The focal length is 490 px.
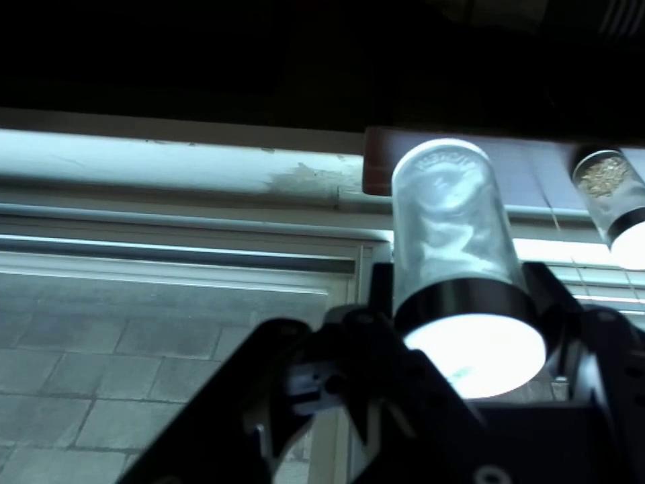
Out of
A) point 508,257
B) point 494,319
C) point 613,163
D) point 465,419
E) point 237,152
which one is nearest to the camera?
point 465,419

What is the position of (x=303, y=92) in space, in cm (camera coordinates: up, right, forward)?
(18.4, -2.3, 61.2)

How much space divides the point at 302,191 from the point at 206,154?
0.310 feet

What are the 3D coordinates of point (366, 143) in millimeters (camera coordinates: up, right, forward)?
(77, 35, 384)

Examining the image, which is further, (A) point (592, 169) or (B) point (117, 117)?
(B) point (117, 117)

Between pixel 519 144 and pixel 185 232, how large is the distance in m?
0.32

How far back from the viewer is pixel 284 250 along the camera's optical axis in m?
0.48

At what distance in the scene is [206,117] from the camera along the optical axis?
57.4cm

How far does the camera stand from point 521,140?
37.2 centimetres

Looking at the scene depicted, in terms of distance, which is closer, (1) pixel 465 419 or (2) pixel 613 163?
(1) pixel 465 419

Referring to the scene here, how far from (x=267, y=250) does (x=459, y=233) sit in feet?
1.11

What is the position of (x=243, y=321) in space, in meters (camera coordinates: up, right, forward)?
(-0.077, -0.075, 0.483)

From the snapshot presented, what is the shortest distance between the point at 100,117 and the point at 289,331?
1.450ft

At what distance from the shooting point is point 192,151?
0.47 m

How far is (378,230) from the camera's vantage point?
1.544ft

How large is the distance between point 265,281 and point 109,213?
162 millimetres

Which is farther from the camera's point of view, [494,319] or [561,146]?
[561,146]

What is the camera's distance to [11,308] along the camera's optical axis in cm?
50.4

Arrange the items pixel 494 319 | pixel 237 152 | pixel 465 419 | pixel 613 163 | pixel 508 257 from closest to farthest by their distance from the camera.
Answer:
pixel 465 419 → pixel 494 319 → pixel 508 257 → pixel 613 163 → pixel 237 152

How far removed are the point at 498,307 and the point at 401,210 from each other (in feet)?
0.19

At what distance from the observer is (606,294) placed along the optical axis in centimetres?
50.1

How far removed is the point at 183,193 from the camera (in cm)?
50.5

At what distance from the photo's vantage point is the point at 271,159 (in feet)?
1.51
